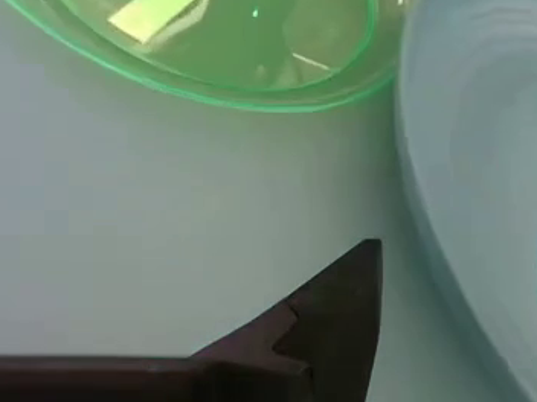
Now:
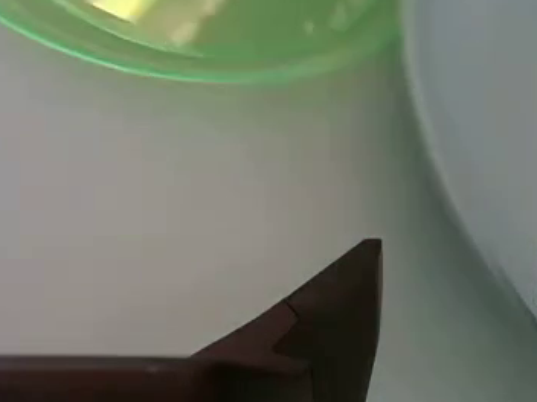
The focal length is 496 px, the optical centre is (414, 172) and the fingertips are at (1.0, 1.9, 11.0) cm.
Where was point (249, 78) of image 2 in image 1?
[249, 107]
